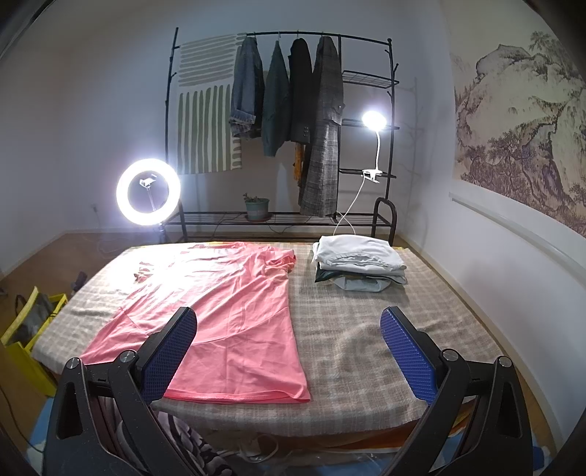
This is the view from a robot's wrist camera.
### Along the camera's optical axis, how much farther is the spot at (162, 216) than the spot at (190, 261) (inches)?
The spot at (162, 216) is farther by 4.8 in.

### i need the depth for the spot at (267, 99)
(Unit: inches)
Approximately 34.8 in.

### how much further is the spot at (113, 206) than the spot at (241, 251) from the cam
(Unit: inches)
Roughly 36.2 in.

